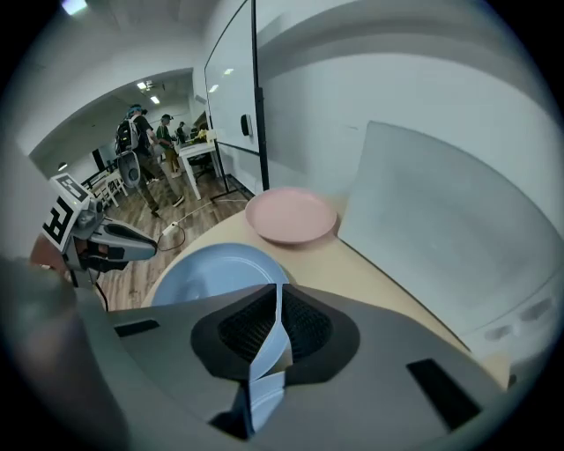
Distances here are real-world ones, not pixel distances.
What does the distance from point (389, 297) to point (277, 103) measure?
1176mm

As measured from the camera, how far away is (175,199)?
6.906 ft

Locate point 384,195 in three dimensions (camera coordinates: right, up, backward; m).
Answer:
(0.162, 0.042, -0.172)

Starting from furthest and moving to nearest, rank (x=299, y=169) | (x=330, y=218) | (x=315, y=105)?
(x=299, y=169) > (x=315, y=105) > (x=330, y=218)

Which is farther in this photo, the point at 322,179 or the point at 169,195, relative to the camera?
the point at 169,195

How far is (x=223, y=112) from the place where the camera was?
84.6cm

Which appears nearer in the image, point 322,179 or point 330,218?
point 330,218

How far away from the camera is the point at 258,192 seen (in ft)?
5.36

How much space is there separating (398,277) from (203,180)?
3242 mm

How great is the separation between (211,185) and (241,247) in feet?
8.39

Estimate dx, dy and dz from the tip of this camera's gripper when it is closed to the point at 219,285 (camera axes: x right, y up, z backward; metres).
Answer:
(-0.110, -0.072, -0.127)

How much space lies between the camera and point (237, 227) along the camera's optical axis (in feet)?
1.17

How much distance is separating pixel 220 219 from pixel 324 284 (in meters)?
1.60

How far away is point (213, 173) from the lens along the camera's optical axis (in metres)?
2.83

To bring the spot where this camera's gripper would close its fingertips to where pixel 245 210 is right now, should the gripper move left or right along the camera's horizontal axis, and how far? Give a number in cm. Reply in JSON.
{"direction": "left", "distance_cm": 8.7}

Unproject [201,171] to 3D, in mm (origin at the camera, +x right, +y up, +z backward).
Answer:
(-1840, 1196, -2761)

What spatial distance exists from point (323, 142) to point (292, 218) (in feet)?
1.80

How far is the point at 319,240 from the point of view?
0.31 meters

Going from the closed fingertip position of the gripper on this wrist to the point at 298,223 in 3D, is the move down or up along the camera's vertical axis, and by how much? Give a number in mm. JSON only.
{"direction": "up", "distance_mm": 50}

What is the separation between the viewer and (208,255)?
0.863 feet

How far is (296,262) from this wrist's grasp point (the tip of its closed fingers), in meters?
0.17

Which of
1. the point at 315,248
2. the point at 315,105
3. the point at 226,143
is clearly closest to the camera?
the point at 315,248

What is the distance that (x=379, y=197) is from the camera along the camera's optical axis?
0.18 m

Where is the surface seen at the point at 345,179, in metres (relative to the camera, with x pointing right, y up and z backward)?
(0.346, 0.224, -0.635)

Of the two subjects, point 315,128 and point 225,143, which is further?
point 225,143

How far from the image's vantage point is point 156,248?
125.8 centimetres

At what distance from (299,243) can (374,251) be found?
0.16 meters
